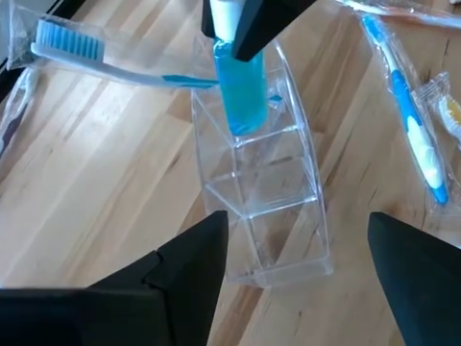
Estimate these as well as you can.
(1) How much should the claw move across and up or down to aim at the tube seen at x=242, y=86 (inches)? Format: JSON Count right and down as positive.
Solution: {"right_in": -1.0, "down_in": -1.7}
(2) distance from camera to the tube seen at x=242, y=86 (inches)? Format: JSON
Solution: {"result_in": 7.2}
